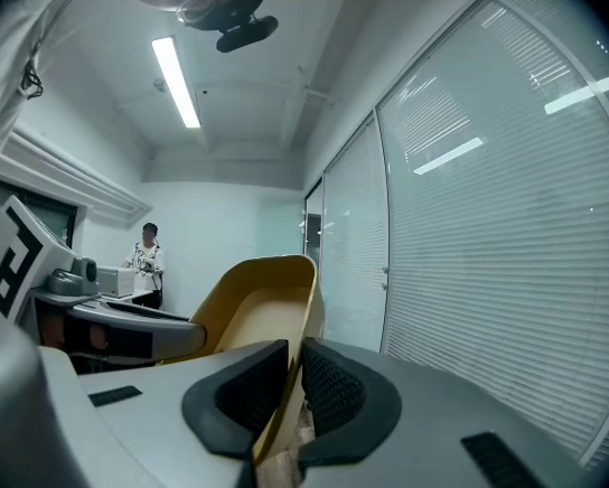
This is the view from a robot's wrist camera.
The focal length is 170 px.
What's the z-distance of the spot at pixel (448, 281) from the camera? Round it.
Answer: Roughly 55 cm.
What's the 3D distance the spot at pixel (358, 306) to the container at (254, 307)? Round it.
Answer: Roughly 112 cm.
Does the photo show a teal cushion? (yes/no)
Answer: No.
